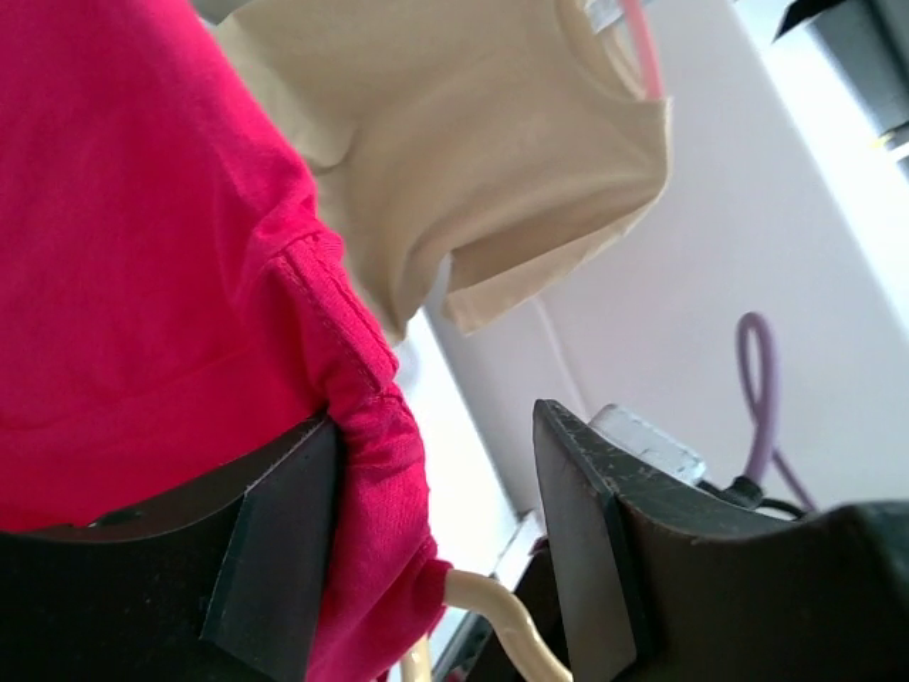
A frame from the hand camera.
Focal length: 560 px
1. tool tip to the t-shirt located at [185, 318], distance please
roughly 73 mm
